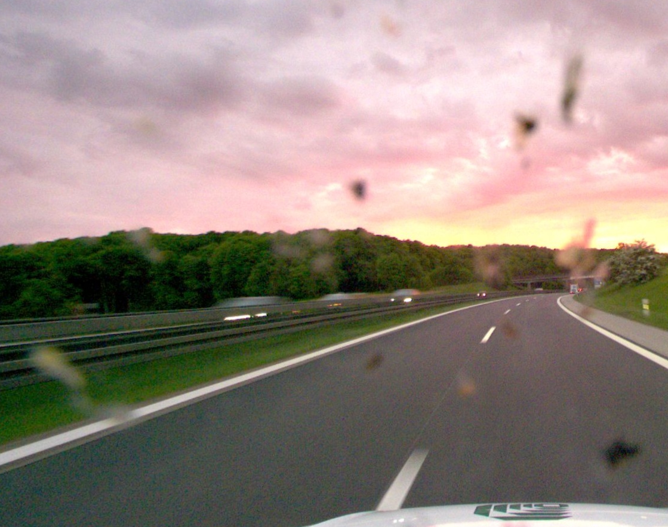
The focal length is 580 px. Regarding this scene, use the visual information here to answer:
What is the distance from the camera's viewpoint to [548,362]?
10.6 meters

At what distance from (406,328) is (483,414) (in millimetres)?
16181

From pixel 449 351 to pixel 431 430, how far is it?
7.66 metres

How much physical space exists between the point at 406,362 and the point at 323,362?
1.76 meters

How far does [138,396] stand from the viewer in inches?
364

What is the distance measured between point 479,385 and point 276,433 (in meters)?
3.44

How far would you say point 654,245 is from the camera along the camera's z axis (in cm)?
5050

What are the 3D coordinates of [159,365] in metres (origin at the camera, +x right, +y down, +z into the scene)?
(-2.74, 1.73, 11.15)

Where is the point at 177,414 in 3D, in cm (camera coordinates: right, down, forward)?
(-179, 186, 806)

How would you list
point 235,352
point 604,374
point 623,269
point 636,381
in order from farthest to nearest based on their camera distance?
point 623,269
point 235,352
point 604,374
point 636,381

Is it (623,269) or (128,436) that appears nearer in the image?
(128,436)

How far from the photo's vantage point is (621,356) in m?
11.1

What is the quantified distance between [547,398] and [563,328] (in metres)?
13.4

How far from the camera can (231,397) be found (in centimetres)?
893

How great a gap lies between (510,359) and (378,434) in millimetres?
6341

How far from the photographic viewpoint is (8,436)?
23.6ft

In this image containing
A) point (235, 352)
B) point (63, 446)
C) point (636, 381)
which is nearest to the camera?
point (63, 446)

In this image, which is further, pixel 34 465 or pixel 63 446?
pixel 63 446

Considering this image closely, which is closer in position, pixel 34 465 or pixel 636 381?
pixel 34 465

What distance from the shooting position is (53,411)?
8.17 metres

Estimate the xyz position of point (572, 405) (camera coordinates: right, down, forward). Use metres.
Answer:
(2.91, 1.74, 6.64)

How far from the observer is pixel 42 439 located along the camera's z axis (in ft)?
23.4

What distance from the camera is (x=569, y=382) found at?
8.34 metres
